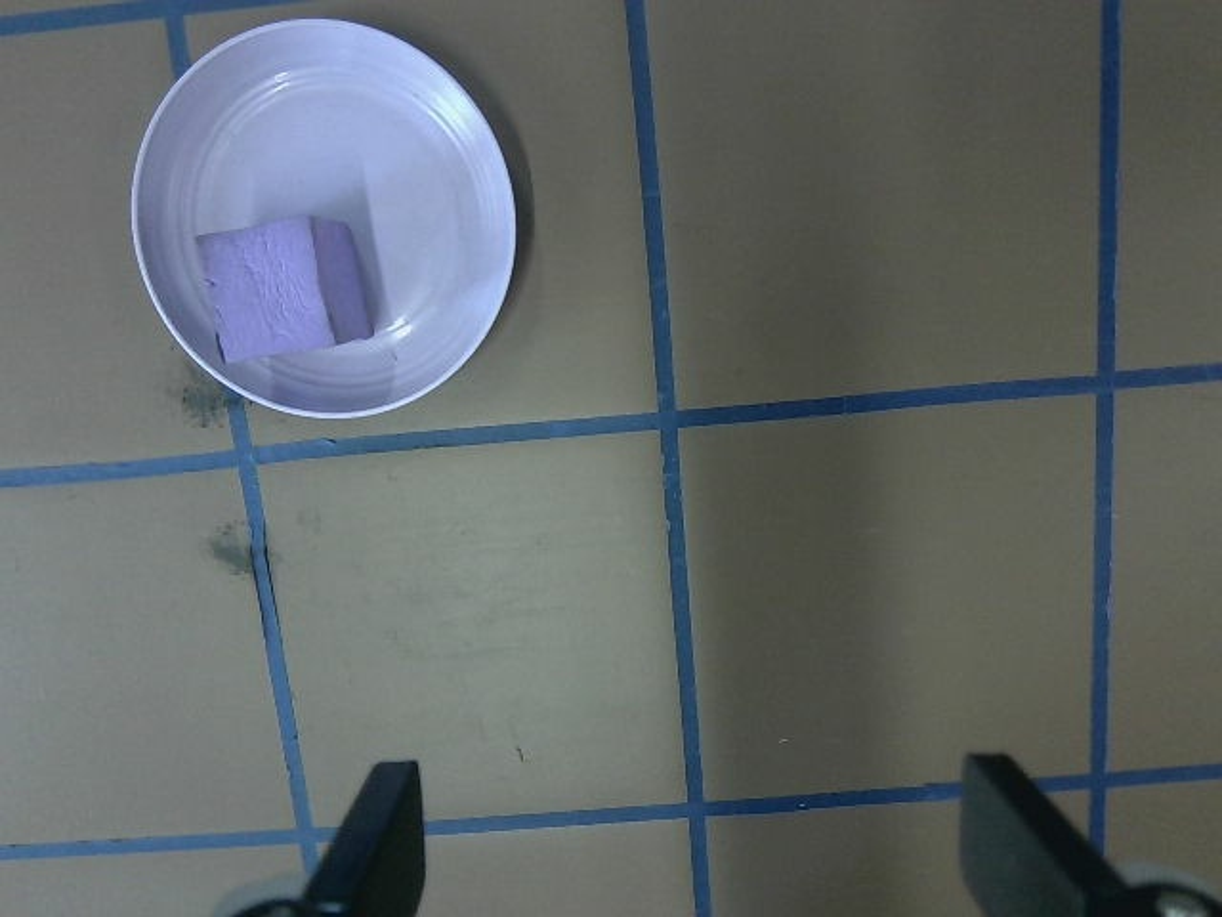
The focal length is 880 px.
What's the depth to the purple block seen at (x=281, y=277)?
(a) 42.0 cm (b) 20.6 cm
a
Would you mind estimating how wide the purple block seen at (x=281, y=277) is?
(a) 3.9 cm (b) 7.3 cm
b
